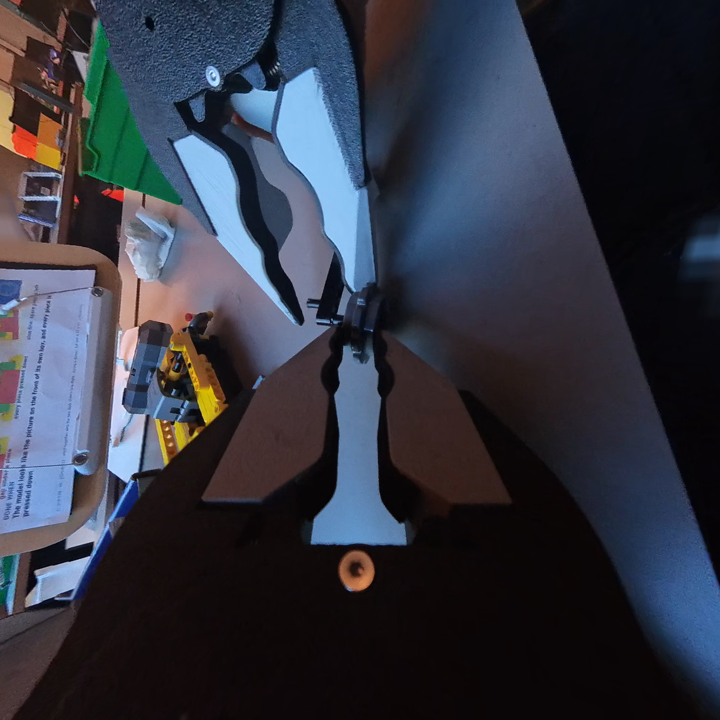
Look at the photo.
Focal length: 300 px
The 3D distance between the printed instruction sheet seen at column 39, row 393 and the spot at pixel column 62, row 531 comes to 14 cm.
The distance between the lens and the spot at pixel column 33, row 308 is 34 cm.
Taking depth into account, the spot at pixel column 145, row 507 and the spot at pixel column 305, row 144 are 13 cm apart.
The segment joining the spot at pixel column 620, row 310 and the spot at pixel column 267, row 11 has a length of 15 cm.
